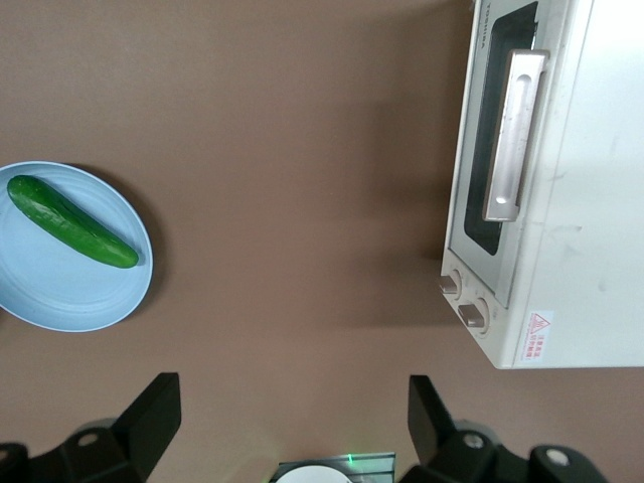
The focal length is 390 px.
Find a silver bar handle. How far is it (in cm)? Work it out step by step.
Location: (526, 64)
Opposite edges: (497, 220), (529, 50)
Apparent size = √((529 − 497)² + (220 − 50)²) = 173 px
Real size ≈ 13.2 cm
Distance from the camera = focal length × real size ÷ apparent size = 390 × 13.2 ÷ 173 = 29.8 cm
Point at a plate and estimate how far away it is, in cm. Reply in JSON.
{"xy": [56, 289], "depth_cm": 50.9}
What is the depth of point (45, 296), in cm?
50.9
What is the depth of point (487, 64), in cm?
39.3
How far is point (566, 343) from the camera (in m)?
0.35
